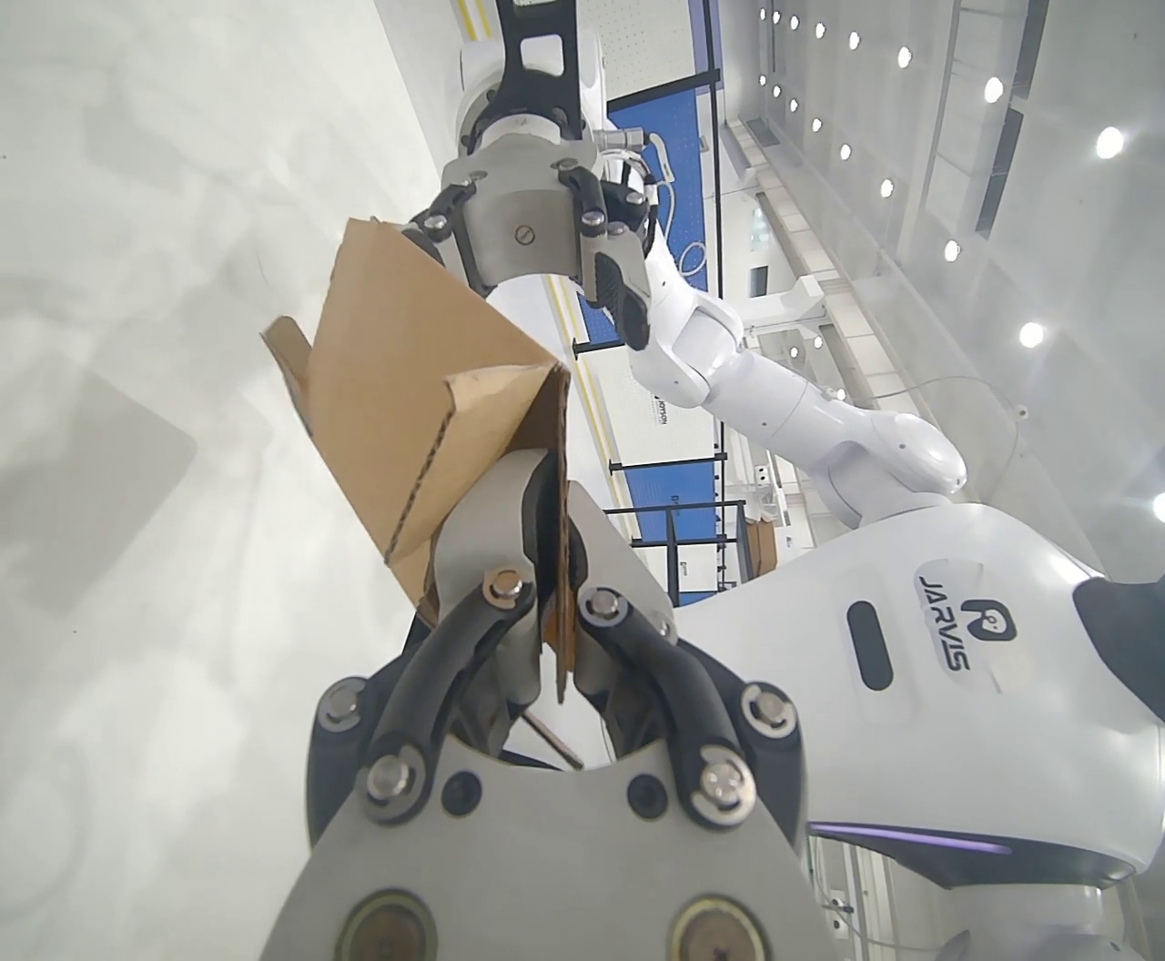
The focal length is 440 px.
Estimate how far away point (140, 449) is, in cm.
21.3
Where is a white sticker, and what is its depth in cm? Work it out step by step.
Pixel: (980, 645)
Edges: (942, 560), (1002, 693)
Size in the image = sqrt((1002 - 942)**2 + (693 - 560)**2) = 146 px
Real size ~ 9.8 cm
Depth = focal length * real size / size in the image = 440 * 9.8 / 146 = 29.5 cm
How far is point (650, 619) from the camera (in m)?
0.09
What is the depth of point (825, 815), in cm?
32.2
